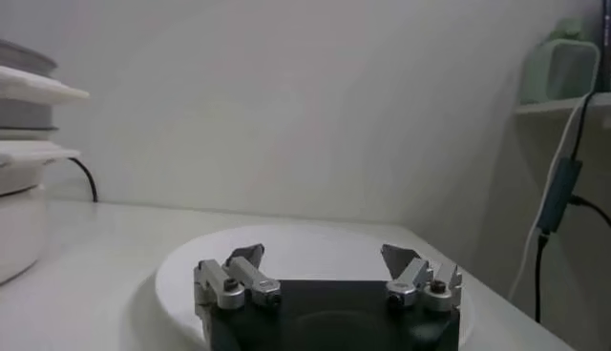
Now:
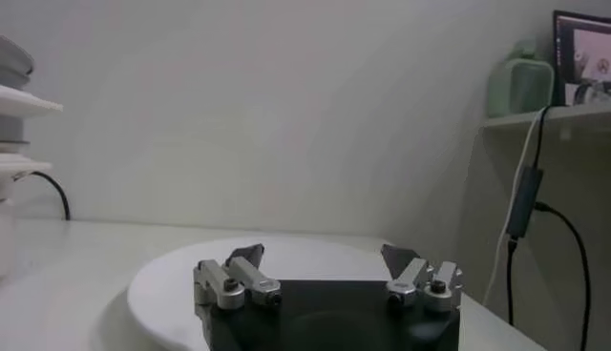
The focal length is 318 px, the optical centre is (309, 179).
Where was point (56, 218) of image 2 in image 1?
[85, 200]
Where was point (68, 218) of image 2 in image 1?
[95, 200]
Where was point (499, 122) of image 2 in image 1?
[535, 109]
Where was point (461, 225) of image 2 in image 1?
[488, 217]
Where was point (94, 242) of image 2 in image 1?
[121, 226]
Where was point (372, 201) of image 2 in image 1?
[395, 190]
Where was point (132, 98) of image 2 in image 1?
[155, 83]
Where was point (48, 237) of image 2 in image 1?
[78, 220]
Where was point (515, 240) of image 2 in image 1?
[546, 235]
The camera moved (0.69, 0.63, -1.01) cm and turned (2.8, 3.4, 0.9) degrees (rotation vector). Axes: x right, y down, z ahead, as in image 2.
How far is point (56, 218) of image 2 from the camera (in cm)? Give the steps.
Match in image 1: (85, 200)
Lens distortion: small
Without the rotation = (85, 200) rotated by (-2.8, -3.4, -0.9) degrees = (55, 221)
Shift in y = 221 − 218 = 3 px, too small to triangulate
Estimated depth ≈ 59.7 cm
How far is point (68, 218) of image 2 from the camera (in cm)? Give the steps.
Match in image 1: (95, 200)
Lens distortion: small
Without the rotation = (95, 200) rotated by (-2.8, -3.4, -0.9) degrees = (66, 221)
Shift in y = 221 − 218 = 3 px, too small to triangulate
Estimated depth ≈ 60.3 cm
